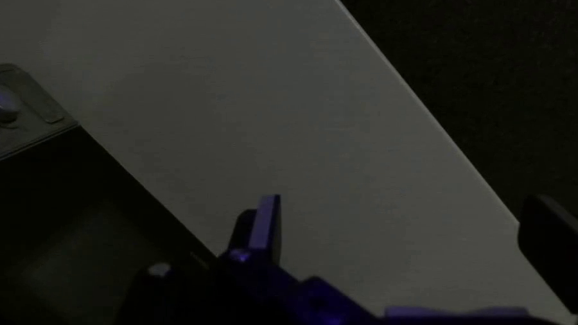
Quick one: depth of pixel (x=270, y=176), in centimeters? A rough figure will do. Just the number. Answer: 47
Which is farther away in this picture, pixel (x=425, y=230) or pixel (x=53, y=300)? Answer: pixel (x=425, y=230)
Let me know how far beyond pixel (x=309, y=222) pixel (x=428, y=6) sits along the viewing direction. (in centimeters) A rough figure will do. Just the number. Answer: 81
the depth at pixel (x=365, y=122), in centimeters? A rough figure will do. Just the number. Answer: 44
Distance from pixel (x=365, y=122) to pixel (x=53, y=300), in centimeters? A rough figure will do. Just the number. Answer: 30
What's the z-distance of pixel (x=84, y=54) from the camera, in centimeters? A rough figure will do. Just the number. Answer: 44
